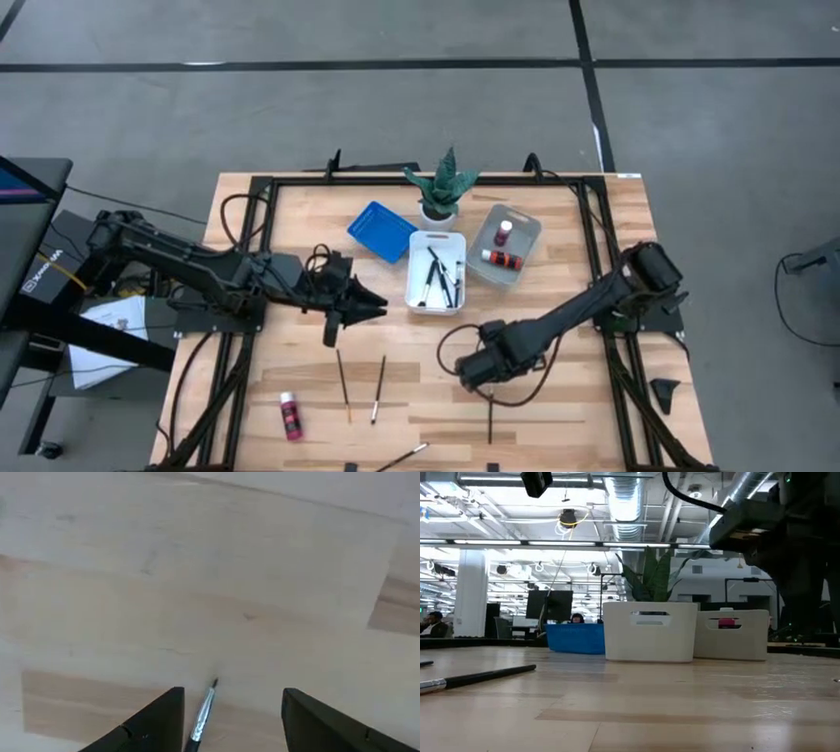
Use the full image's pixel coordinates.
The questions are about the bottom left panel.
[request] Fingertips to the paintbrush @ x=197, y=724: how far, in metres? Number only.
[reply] 0.054
